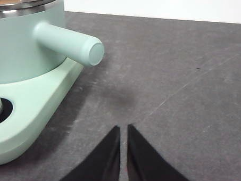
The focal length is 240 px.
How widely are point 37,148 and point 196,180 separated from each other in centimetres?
17.7

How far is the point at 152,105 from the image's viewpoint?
0.35 metres

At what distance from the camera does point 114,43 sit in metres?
0.54

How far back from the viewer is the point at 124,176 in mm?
255

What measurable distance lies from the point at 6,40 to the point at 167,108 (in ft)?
0.74

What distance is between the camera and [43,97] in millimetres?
270

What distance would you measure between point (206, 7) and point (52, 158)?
585 mm

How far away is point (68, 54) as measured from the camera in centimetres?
25.0

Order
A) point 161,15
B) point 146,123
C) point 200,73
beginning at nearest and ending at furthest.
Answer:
point 146,123 → point 200,73 → point 161,15

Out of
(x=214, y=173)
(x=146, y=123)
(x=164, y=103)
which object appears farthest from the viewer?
(x=164, y=103)

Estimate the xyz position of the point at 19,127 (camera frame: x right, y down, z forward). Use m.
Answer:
(-0.095, 0.035, 0.231)

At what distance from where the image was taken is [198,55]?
1.621 ft

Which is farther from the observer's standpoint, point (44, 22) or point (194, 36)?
point (194, 36)

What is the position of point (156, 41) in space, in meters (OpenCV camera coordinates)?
(0.083, -0.113, 0.551)

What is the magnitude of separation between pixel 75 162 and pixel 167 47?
34.8cm

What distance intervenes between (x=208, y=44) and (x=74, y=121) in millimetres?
372

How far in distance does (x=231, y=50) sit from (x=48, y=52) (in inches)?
15.79

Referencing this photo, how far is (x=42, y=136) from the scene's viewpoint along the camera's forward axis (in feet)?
0.98

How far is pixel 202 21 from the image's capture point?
0.68m

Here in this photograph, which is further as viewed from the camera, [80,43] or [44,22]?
[44,22]

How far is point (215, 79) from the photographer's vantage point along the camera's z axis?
41.9 centimetres

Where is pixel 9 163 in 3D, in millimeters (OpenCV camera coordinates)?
(-118, 77, 264)

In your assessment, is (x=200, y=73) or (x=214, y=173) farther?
(x=200, y=73)
